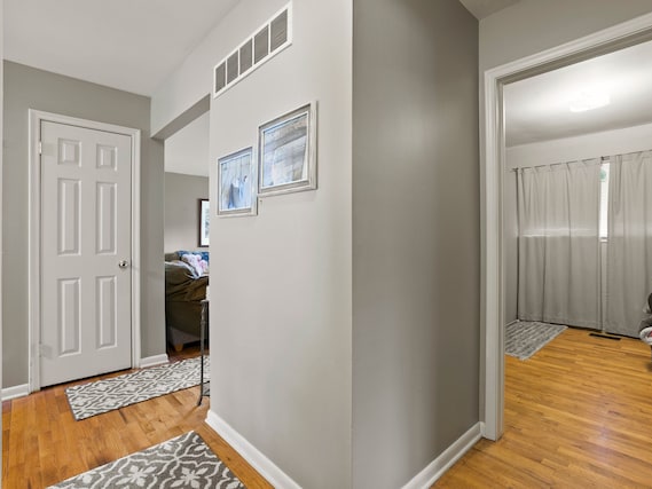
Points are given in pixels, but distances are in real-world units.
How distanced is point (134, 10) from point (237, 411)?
7.99ft

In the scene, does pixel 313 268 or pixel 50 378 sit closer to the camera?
pixel 313 268

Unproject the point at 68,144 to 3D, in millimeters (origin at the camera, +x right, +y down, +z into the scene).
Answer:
(-2118, -821, 2930)

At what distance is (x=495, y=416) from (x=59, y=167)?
366 centimetres

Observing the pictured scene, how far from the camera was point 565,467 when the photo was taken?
1.72 meters

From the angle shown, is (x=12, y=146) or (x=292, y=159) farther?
(x=12, y=146)

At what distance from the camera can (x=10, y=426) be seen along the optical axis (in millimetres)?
2291

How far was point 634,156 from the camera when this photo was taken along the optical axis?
4.01 m

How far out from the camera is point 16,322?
276 centimetres

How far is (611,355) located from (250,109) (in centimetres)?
410

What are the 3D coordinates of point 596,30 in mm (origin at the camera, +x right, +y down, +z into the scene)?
(1276, -1008, 1573)

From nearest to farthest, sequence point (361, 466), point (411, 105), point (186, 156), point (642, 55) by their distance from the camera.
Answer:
point (361, 466)
point (411, 105)
point (642, 55)
point (186, 156)

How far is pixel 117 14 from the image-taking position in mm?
2139

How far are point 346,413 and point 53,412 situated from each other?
2.33 meters

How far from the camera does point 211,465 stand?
71.6 inches

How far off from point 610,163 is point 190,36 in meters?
4.88

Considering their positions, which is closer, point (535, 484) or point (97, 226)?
point (535, 484)

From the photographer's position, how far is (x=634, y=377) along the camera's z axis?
2841mm

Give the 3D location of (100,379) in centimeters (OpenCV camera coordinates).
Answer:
(-192, 116, 302)

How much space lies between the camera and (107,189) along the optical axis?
310 centimetres

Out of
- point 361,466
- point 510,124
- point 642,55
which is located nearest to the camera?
point 361,466

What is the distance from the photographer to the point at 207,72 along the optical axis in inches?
93.0

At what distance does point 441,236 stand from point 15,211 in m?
3.15
